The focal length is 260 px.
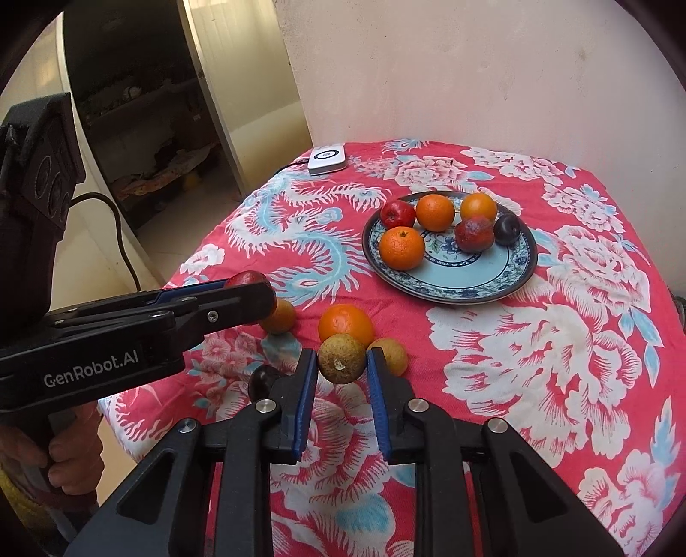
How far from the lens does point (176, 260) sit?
1431 mm

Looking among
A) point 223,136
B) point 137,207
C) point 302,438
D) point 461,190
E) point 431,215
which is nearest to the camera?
point 302,438

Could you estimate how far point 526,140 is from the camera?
31.2 cm

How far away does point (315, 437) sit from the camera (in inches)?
5.06

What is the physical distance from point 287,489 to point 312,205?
0.951 ft

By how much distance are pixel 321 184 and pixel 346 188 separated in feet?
0.155

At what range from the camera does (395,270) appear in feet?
0.639

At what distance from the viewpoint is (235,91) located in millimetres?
1107

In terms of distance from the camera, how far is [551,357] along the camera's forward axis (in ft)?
0.404

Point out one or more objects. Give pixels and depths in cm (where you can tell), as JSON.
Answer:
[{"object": "plum", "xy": [507, 227], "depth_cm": 18.1}, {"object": "yellow-brown fruit", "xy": [390, 354]}, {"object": "small orange fruit", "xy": [279, 317]}, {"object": "dark red fruit", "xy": [474, 233], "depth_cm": 17.9}, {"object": "brownish-green round fruit", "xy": [342, 358], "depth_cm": 11.4}]

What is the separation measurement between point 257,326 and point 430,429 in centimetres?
15.2

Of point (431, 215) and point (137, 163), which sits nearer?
point (431, 215)

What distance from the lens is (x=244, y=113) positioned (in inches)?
48.39

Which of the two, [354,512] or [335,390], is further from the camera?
[335,390]

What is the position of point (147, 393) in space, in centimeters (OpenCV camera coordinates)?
(-16.3, 8.7, 16.1)

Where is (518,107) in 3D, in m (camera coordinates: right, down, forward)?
(0.282, -0.292, 0.279)

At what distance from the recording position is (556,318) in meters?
0.140

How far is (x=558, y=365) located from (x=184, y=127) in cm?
347.9
